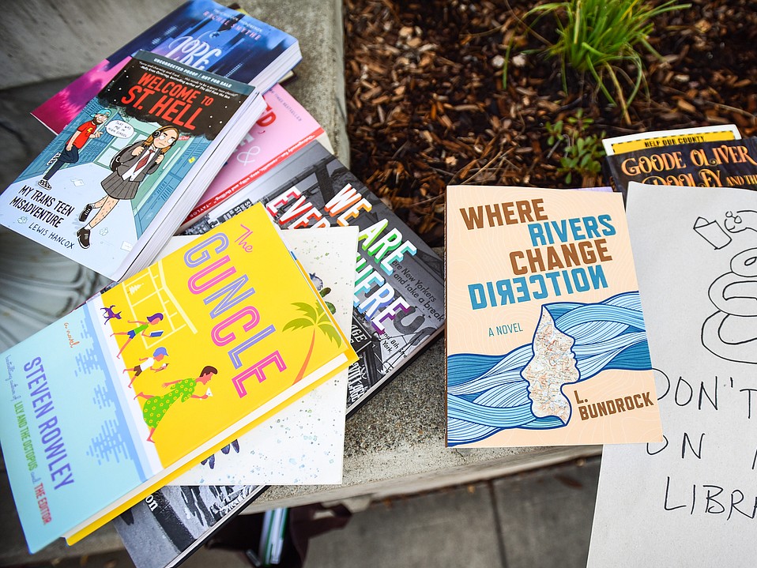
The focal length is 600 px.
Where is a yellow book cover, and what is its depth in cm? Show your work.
Position in the image: (544, 321)
Edges: (517, 187), (570, 445)
Size in the image = sqrt((570 - 517)^2 + (445 - 187)^2) = 263 px
Real size ≈ 19.5 cm
Distance from the camera = focal length * real size / size in the image = 600 * 19.5 / 263 = 44.5 cm
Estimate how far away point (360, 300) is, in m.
0.47
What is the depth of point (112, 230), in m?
0.46
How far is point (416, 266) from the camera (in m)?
0.48
